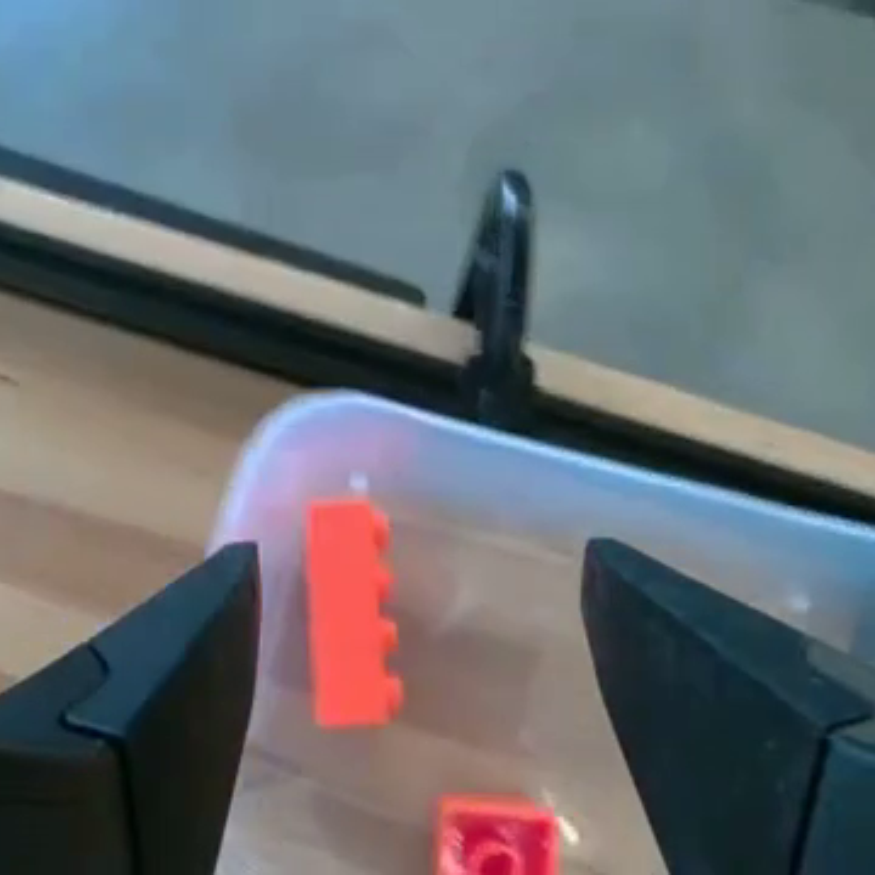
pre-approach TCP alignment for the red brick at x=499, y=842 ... right: 3 centimetres / down: 12 centimetres
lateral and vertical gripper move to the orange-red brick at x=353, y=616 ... left: 1 centimetre / down: 7 centimetres
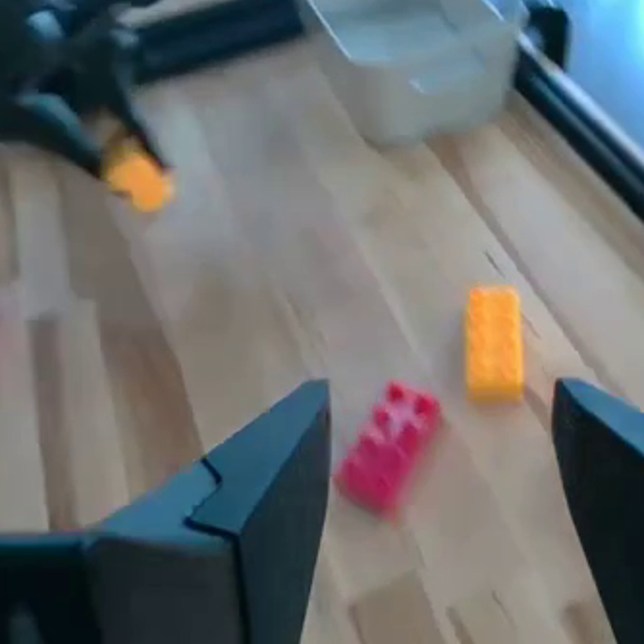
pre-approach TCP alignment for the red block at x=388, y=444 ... left: 1 centimetre / down: 13 centimetres
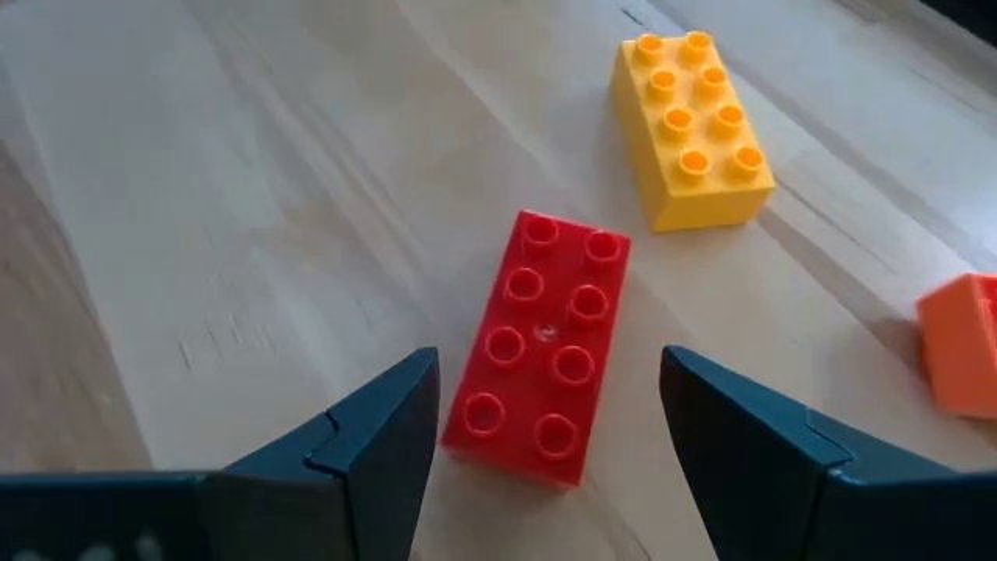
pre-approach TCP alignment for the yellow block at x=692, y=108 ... right: 5 centimetres / up: 5 centimetres
